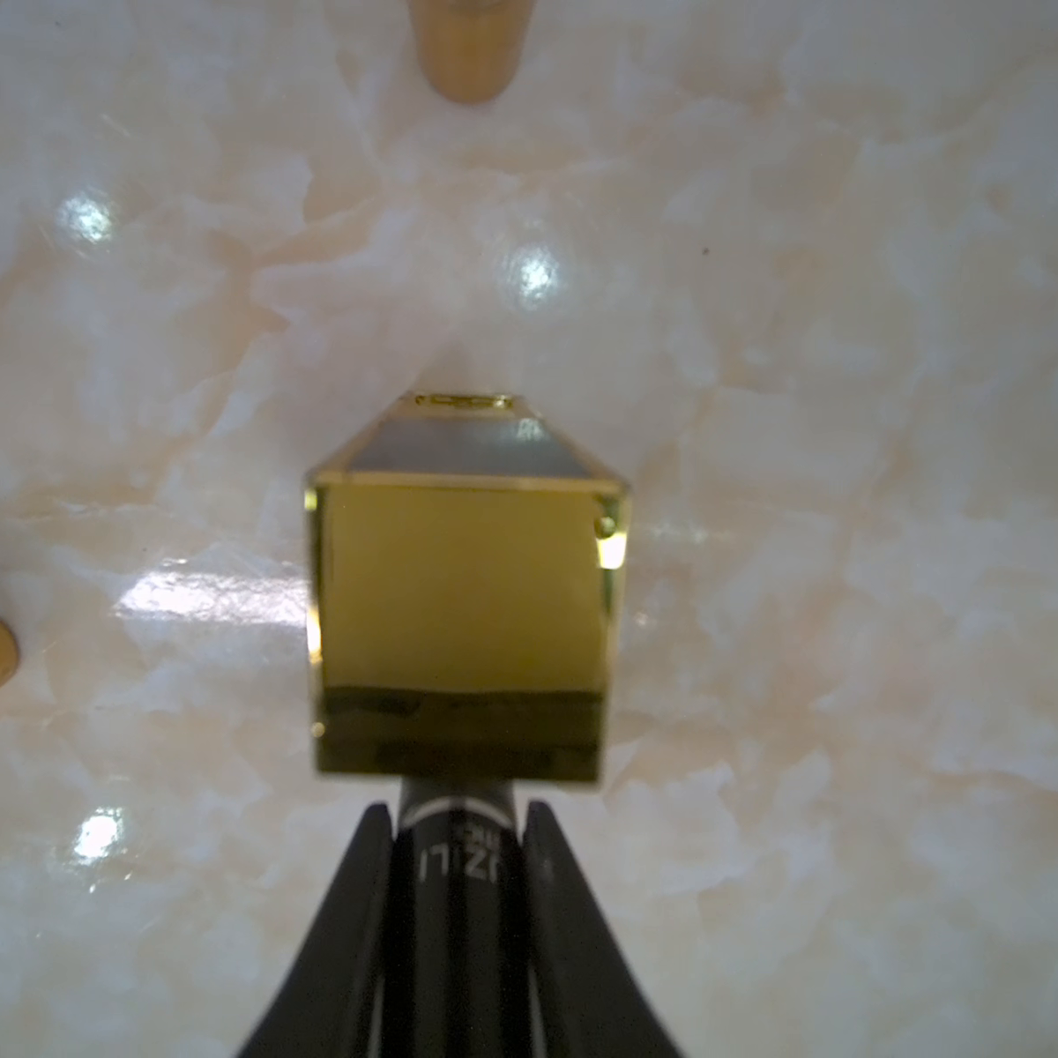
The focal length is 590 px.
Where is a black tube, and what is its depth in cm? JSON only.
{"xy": [455, 935], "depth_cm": 6.6}
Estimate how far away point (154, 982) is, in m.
0.145
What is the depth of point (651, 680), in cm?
12.6
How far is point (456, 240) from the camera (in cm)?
10.7
